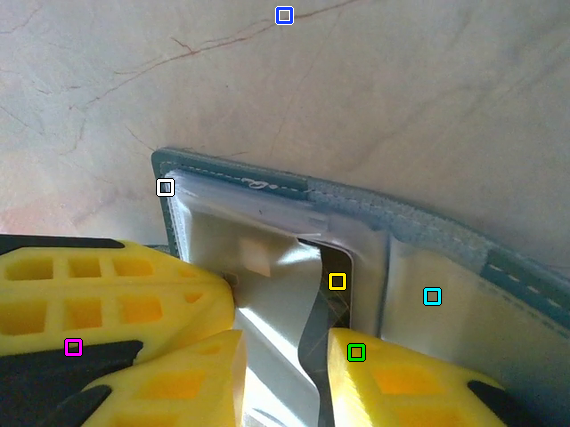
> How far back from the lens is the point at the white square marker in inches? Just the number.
4.5
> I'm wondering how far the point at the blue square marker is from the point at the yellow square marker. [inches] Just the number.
2.3
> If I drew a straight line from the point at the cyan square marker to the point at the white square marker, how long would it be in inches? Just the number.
3.4
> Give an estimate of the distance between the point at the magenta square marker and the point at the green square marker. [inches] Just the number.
2.3
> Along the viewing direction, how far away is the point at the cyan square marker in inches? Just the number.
2.8
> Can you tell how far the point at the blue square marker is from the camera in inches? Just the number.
2.8
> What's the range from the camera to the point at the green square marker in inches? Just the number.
2.9
